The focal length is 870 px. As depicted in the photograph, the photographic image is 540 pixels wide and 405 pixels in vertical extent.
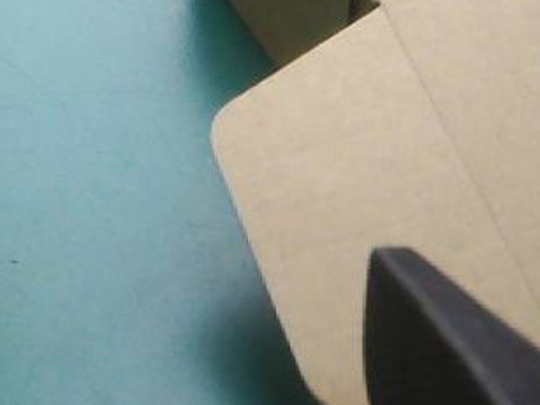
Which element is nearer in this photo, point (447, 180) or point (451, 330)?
point (451, 330)

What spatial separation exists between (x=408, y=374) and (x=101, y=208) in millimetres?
298

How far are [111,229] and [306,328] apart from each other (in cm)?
11.5

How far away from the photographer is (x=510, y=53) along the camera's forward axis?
1.149 feet

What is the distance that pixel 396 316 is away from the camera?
109mm

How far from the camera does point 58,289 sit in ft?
1.18

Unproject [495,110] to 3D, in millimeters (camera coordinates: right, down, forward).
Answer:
(84, -36, 340)

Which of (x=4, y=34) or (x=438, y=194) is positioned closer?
(x=438, y=194)

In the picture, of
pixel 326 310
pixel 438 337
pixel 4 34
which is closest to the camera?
pixel 438 337

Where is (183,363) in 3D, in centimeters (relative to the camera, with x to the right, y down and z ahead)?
(-3.4, 6.2, 34.8)

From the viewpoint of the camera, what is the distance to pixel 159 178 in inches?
16.05

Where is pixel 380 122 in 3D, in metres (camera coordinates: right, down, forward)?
(0.041, -0.030, 0.333)

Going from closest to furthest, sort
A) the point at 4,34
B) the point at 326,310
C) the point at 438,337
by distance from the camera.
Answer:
the point at 438,337, the point at 326,310, the point at 4,34

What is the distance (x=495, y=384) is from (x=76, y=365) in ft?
0.90

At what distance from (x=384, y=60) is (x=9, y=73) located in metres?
0.21

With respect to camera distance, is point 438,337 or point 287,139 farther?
point 287,139

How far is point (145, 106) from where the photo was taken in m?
0.44

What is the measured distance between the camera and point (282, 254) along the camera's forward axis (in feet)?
1.03

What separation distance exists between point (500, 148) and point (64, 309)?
0.591 ft

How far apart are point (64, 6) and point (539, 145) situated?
28.0cm

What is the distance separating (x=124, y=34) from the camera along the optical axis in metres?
0.48

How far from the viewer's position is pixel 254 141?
0.33 m

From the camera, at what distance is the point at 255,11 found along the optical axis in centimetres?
48.6
